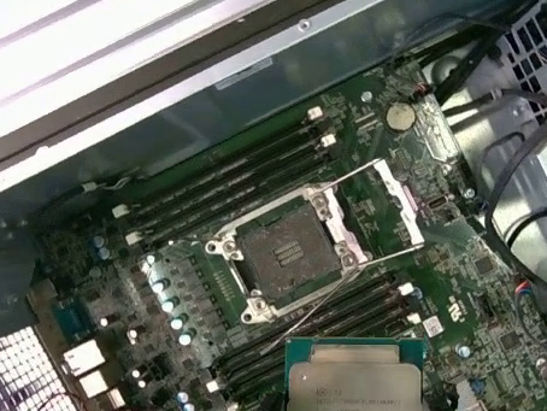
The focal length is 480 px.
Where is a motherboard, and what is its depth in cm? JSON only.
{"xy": [325, 223], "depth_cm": 33.8}
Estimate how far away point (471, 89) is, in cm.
36.2
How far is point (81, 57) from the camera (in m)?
0.351
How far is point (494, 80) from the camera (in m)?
0.361
